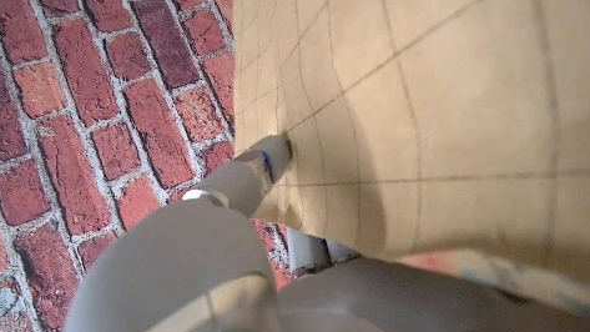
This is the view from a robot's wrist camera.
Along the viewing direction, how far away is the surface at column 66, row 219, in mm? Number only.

423

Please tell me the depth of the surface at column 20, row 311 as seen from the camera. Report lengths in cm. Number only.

38.8

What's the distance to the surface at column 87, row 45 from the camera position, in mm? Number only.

501

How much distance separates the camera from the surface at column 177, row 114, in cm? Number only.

48.0

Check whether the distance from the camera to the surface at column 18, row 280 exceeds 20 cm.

yes

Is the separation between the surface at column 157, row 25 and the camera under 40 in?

yes

